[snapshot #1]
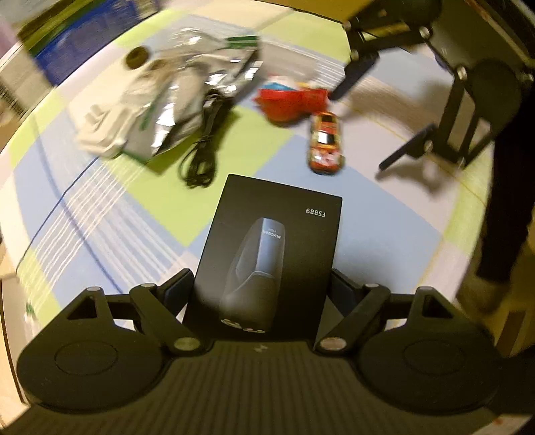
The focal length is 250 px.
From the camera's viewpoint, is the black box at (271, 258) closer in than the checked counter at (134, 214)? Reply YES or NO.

YES.

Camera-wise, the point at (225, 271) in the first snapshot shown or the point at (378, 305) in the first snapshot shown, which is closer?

The point at (378, 305) in the first snapshot shown.

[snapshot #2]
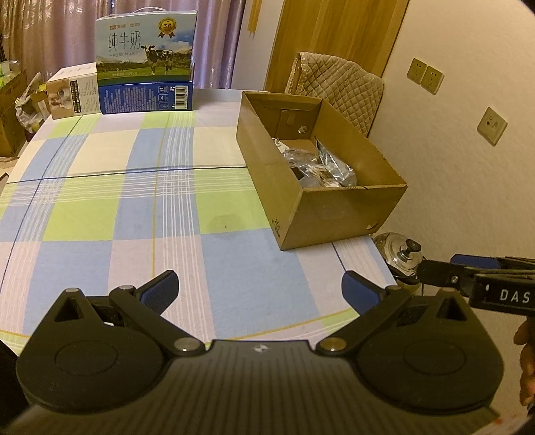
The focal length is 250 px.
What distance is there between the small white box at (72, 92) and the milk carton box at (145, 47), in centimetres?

Roughly 26.1 cm.

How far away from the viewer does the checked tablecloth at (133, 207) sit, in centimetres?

Roughly 40.1 cm.

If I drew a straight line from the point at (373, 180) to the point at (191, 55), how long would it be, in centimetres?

Roughly 54.5 cm.

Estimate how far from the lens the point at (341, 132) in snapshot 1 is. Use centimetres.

Roughly 23.0 cm.

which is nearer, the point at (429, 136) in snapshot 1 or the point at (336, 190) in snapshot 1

The point at (429, 136) in snapshot 1.

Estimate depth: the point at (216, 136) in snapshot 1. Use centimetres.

Roughly 23.9 cm.

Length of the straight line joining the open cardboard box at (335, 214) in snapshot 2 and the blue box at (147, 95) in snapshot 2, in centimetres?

Roughly 58.6 cm.

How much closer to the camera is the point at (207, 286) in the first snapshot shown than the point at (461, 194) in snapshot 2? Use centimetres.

46.8 cm.

